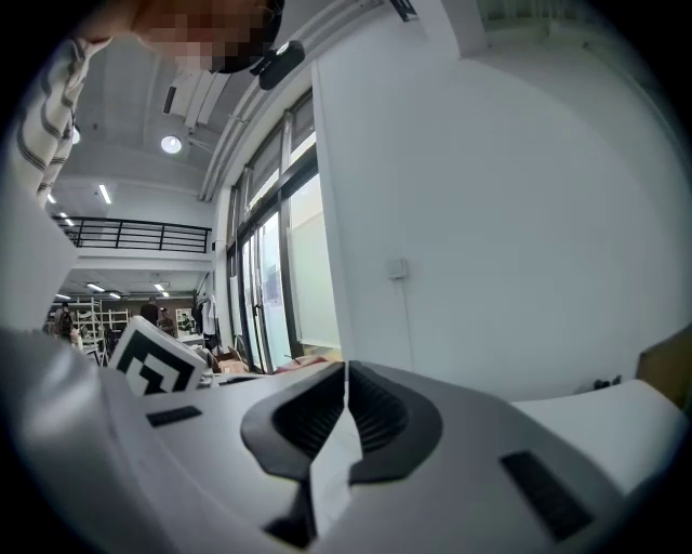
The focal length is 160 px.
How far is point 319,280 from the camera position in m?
1.432

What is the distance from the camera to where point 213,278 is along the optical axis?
3.133 meters

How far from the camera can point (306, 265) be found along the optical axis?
5.079 ft

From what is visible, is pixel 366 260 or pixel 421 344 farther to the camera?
pixel 366 260

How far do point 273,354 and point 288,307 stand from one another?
88.5 centimetres

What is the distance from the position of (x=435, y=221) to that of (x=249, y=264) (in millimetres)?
2479

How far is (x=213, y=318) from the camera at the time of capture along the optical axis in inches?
105.67

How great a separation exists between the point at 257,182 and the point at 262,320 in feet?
8.034

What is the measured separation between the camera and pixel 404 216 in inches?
25.60

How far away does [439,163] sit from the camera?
1.786 feet

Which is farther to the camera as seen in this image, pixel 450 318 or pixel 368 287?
pixel 368 287

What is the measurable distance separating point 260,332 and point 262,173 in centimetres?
269.5

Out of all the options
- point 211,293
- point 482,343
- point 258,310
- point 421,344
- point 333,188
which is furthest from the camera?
point 211,293

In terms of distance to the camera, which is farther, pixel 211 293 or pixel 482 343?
pixel 211 293

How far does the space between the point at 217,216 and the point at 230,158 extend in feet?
4.552

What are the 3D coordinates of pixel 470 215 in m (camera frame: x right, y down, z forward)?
(0.450, -0.230, 0.492)

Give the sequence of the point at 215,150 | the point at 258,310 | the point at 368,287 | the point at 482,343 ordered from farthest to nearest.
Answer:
the point at 215,150 → the point at 258,310 → the point at 368,287 → the point at 482,343

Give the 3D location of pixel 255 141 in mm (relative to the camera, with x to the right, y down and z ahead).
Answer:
(-1816, -2730, 2416)

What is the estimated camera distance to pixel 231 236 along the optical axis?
119.58 inches

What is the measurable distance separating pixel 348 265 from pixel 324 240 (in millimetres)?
657

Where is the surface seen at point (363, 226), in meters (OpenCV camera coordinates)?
(0.080, -0.256, 0.776)

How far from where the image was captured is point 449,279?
54.6cm

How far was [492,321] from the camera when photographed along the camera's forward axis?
44.5cm
